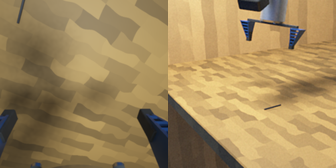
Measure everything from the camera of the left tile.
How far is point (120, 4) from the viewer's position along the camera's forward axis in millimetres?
177

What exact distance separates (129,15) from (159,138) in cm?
16.9

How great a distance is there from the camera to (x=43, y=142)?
10.10 inches

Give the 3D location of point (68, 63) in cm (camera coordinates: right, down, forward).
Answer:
(-2.5, -3.3, 19.9)

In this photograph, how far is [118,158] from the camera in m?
0.315

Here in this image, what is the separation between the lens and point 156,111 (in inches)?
10.70

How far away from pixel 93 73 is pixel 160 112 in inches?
6.85

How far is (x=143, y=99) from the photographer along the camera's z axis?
0.253 m

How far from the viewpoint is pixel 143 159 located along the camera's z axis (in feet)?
1.086

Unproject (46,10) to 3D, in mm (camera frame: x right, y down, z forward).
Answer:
(-51, -99, 164)

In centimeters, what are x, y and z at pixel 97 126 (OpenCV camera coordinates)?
(2.7, 8.7, 26.3)

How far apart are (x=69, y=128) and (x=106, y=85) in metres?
0.114

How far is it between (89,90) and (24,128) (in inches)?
5.58

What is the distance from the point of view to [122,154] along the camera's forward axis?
1.019ft

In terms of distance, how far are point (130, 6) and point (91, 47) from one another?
7.8 cm

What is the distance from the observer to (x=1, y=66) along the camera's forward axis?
0.183 m

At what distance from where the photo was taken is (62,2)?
163mm
